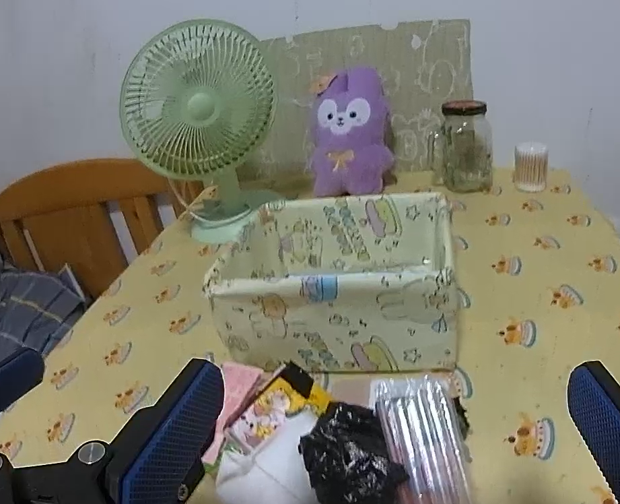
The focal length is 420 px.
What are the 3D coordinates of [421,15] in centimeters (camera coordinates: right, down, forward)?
(17.3, -40.6, 60.7)

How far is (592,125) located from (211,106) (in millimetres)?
655

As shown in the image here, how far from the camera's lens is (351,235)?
43.4cm

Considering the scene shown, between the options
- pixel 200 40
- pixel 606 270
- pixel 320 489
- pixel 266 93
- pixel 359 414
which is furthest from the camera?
pixel 266 93

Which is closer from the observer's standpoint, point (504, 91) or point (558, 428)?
point (558, 428)

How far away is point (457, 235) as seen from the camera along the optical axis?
1.670 feet

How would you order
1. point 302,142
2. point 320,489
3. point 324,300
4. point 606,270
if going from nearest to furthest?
point 320,489
point 324,300
point 606,270
point 302,142

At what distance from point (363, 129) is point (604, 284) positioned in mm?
432

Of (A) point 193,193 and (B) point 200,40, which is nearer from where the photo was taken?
(B) point 200,40

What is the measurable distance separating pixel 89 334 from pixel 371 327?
37.3 cm

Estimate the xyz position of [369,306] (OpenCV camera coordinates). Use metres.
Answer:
(0.043, 0.039, 0.297)

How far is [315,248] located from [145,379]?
0.229m

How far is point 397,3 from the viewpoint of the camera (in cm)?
60.8

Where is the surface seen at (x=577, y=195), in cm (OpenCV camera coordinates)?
(41.4, -8.9, 54.7)

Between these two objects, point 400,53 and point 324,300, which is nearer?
point 324,300

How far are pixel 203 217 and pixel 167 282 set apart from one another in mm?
141

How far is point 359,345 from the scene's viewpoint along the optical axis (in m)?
0.319

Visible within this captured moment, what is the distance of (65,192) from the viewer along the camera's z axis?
950mm

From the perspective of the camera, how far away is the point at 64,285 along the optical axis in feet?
3.299

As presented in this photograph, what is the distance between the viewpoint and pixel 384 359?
0.320m

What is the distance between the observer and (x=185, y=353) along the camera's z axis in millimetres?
411

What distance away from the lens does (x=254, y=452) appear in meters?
0.239

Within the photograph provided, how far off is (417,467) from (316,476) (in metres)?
0.058
